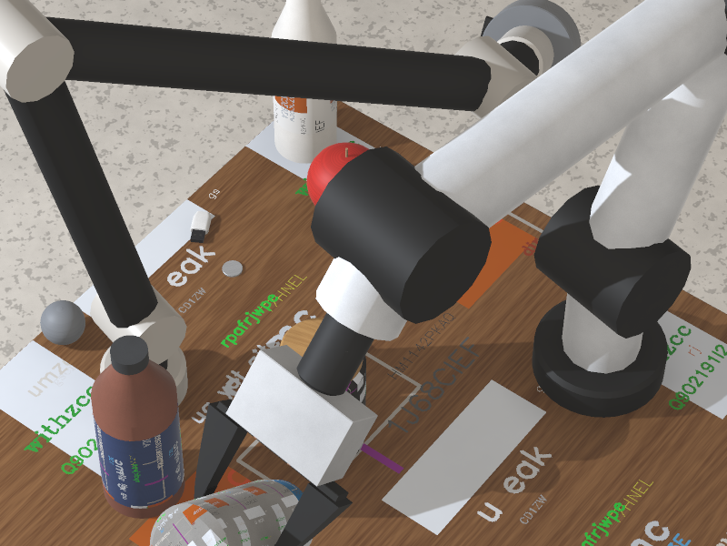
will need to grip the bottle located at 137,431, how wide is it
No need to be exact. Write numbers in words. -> Seven centimetres
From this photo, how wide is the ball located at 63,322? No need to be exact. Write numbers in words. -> Four centimetres
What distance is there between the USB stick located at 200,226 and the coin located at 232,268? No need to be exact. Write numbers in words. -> Six centimetres
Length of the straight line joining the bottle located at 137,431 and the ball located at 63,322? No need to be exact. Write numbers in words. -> Twenty-two centimetres
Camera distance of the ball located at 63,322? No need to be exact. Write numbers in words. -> Two hundred two centimetres
